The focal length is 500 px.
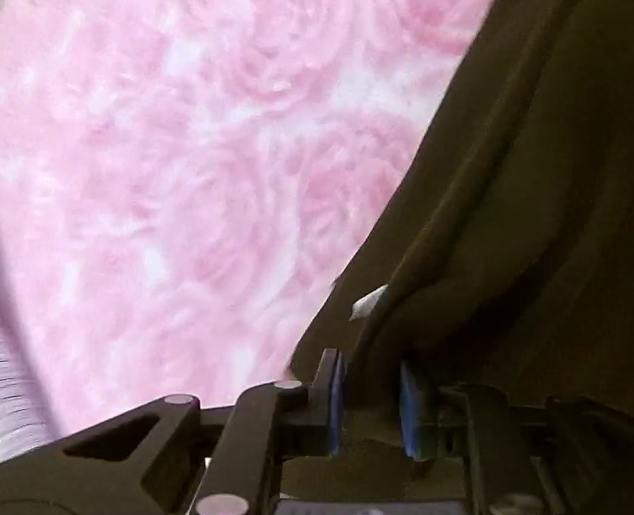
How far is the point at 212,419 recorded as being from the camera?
0.317 ft

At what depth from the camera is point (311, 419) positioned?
4.00 inches

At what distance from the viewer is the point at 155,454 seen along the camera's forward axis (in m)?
0.077

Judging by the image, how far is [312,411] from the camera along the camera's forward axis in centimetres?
10.5

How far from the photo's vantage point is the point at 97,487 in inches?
2.59

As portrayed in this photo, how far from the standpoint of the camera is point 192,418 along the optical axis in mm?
94

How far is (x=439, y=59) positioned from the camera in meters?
0.227

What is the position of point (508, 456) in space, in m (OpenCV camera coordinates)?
(0.030, 0.032, 0.073)

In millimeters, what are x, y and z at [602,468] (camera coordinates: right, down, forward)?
(43, 33, 63)

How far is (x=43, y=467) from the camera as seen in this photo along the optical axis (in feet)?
0.225
